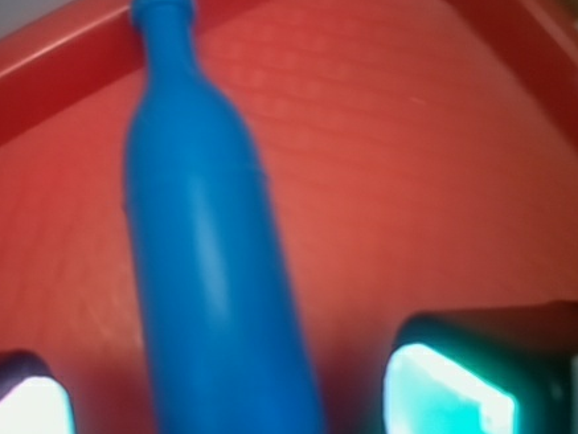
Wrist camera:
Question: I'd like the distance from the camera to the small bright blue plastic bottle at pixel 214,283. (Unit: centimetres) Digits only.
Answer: 8.0

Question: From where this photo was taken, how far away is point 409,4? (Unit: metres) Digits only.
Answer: 0.141

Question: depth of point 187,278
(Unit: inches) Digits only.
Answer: 3.2

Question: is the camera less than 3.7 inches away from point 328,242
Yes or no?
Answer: No

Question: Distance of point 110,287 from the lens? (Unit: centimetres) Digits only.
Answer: 10.5

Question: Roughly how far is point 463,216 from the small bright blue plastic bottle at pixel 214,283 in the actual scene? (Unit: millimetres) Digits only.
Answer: 77

